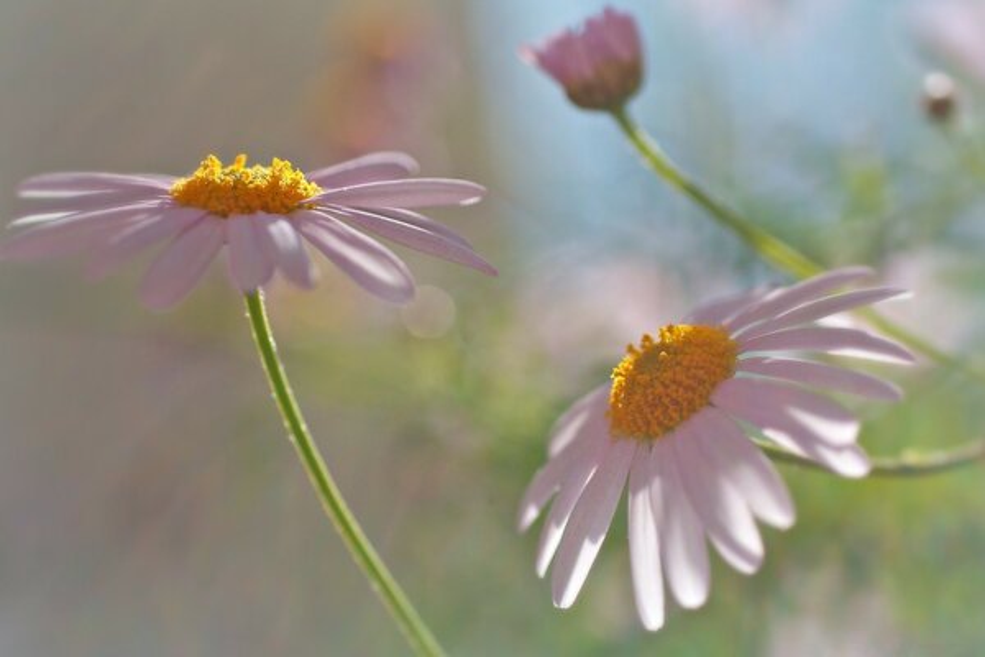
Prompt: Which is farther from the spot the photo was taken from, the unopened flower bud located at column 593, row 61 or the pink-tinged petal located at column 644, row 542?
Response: unopened flower bud

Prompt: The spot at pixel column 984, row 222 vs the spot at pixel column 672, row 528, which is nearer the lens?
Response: spot at pixel column 672, row 528

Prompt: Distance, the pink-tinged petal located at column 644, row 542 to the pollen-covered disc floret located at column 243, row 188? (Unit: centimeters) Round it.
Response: 5

